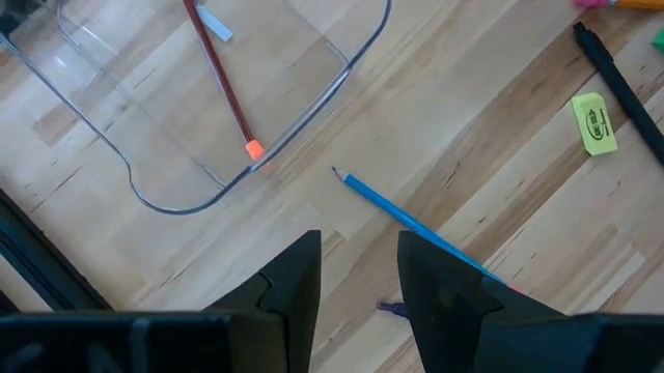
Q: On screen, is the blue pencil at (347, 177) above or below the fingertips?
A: above
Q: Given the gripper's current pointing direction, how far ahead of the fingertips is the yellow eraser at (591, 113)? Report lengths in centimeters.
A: 17.7 cm
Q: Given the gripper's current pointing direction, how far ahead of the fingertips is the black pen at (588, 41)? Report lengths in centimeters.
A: 19.9 cm
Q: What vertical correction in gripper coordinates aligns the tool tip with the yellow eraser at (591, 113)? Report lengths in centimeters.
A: 2.2 cm up
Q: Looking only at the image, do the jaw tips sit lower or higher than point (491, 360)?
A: higher
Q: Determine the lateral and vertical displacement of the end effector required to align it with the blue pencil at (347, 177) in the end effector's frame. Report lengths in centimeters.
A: 0.1 cm left and 2.7 cm down
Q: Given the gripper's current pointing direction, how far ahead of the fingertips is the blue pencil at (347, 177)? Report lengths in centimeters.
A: 15.9 cm
